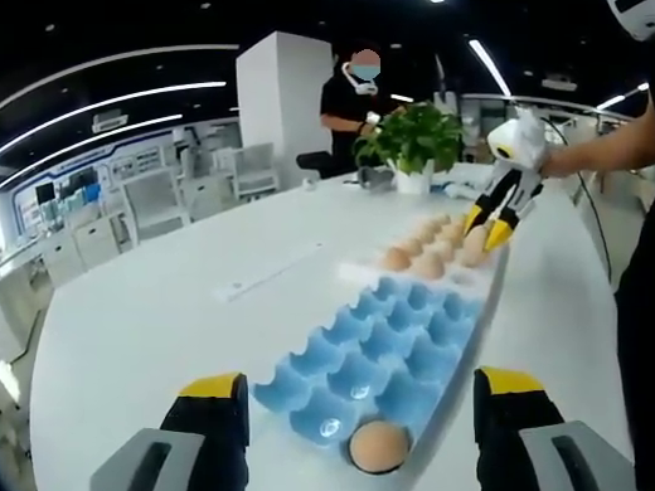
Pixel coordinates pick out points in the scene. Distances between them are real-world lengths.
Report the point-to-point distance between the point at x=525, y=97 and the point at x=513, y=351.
247 inches.

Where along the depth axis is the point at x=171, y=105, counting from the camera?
201 inches.

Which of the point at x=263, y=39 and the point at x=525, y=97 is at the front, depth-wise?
The point at x=263, y=39.

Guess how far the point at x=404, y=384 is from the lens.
8 inches.

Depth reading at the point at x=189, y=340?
13 inches.

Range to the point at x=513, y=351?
9 inches.

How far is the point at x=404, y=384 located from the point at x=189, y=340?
11 inches.

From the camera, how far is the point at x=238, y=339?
13 inches.

